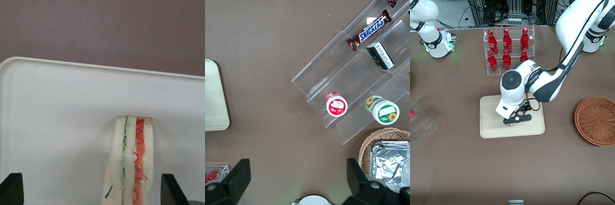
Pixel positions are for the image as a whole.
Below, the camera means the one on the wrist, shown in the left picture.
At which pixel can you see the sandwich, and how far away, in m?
[129, 178], 0.264 m

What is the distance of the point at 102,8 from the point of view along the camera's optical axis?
12.15 inches

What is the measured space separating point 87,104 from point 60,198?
0.148 m

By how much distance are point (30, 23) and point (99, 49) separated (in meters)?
0.098

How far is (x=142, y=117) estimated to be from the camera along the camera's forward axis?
12.65 inches

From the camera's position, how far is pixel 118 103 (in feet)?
1.058

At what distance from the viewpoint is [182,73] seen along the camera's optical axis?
313 mm

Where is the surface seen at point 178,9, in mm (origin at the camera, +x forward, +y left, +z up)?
(302, -100, 122)

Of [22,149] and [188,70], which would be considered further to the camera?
[22,149]

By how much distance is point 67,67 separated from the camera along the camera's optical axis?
0.320 metres

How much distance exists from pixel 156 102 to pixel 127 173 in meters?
0.107

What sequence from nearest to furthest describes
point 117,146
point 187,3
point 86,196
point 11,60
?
point 117,146
point 187,3
point 11,60
point 86,196

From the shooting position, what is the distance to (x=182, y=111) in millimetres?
318

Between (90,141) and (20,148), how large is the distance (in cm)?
10.2

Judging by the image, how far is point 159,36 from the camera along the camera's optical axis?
0.308m

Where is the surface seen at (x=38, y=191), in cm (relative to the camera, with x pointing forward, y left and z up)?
(35.0, 9.4, -13.3)

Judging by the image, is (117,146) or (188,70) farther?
(188,70)

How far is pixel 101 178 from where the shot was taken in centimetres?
34.1
